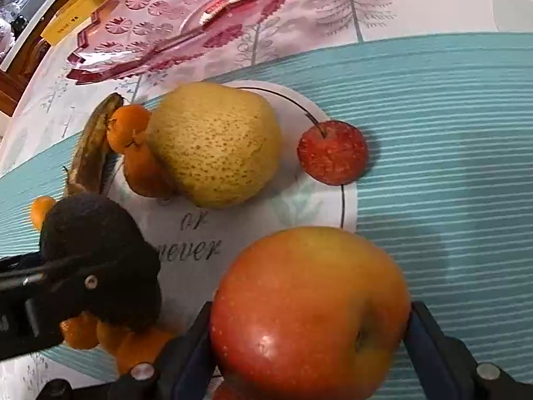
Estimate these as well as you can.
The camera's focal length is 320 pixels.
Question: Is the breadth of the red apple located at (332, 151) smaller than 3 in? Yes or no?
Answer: yes

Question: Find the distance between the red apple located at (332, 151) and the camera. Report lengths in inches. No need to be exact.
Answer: 6 in

